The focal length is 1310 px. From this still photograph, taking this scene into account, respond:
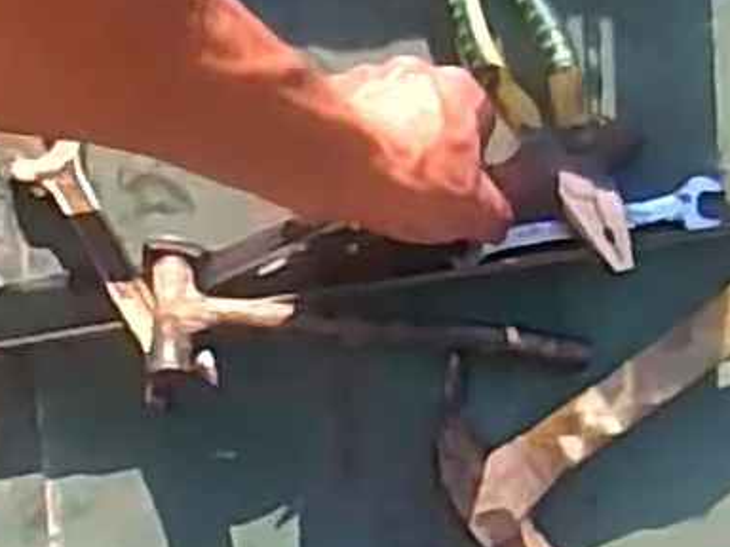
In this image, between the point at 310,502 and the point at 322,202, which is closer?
the point at 322,202

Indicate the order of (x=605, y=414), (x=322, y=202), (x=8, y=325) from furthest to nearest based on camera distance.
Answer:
1. (x=8, y=325)
2. (x=605, y=414)
3. (x=322, y=202)

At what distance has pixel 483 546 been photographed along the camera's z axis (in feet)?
2.047

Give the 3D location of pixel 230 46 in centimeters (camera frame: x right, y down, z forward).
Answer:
(-4.4, -7.5, 44.4)

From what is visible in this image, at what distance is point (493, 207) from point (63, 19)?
250 millimetres

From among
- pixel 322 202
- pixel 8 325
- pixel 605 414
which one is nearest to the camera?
pixel 322 202

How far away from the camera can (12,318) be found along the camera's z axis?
2.235 feet

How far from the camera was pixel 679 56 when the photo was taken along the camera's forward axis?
2.168 ft

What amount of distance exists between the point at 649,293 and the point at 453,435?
118 mm

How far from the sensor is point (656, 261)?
63.4 centimetres

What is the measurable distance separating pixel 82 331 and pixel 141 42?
0.269m

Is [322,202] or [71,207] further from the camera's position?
[71,207]

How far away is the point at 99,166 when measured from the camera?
0.691 m

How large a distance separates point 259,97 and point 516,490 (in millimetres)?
258

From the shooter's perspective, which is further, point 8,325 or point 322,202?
point 8,325

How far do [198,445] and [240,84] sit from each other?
0.270 metres

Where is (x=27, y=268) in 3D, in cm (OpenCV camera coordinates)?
(-17.0, -0.2, 69.4)

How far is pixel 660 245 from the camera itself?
63.6cm

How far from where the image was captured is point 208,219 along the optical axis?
68.4cm

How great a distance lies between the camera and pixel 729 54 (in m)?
0.657

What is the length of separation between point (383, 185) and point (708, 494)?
0.792 ft

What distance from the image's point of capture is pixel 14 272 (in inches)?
27.33

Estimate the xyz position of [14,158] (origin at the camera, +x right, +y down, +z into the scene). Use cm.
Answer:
(-17.7, -5.9, 69.6)
